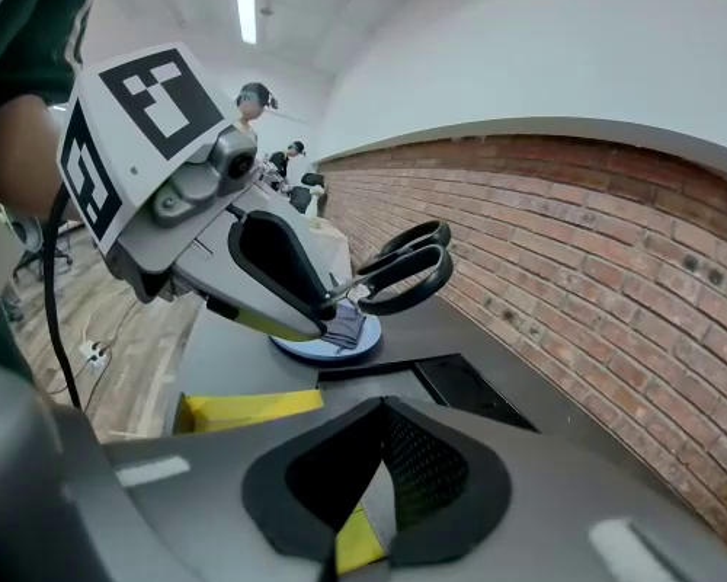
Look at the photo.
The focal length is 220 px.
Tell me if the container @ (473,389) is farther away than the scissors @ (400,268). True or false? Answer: True
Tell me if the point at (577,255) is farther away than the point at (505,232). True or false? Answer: False
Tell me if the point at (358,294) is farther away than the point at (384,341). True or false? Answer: False
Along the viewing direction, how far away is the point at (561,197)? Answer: Approx. 18.2 inches
